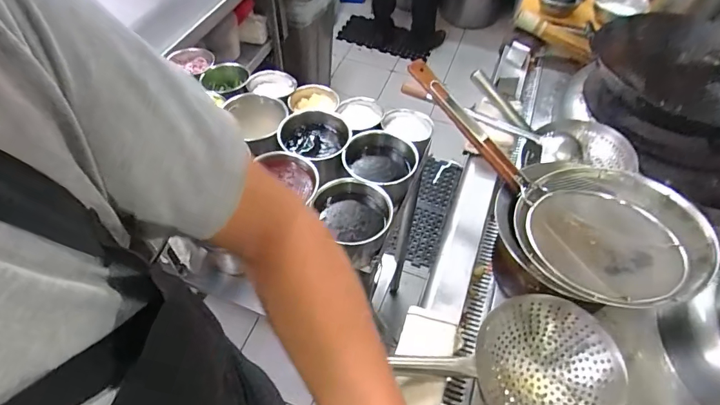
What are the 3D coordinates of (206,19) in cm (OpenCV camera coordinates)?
(-56.4, -67.4, 154.5)

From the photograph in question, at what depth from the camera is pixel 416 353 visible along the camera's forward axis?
684 millimetres

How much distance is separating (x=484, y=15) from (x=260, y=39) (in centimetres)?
163.1

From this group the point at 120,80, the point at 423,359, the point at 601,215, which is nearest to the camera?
the point at 120,80

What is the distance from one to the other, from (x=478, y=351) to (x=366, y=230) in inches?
11.35

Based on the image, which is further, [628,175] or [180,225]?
[628,175]

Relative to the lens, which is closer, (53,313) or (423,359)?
(53,313)

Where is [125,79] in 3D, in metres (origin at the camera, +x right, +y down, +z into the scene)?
(-0.123, -0.065, 0.220)

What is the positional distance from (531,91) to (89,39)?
3.885 ft

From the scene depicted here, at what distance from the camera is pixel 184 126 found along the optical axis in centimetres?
25.8

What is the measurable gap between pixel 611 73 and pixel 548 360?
650 millimetres

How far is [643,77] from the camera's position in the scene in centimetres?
92.8

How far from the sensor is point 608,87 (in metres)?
0.967

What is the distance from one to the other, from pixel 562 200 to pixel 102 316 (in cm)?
74.7

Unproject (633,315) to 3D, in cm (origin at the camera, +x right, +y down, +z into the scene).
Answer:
(53.8, 22.2, 82.6)

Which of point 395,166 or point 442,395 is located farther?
point 395,166

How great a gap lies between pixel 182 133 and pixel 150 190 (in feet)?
0.128

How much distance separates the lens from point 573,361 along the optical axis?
2.337ft

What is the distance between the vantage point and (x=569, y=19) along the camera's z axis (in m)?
1.260

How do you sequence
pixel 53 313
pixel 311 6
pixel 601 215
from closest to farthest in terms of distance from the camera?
pixel 53 313
pixel 601 215
pixel 311 6

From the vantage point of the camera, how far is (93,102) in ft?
0.664

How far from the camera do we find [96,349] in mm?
200

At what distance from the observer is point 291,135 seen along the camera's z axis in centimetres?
94.1
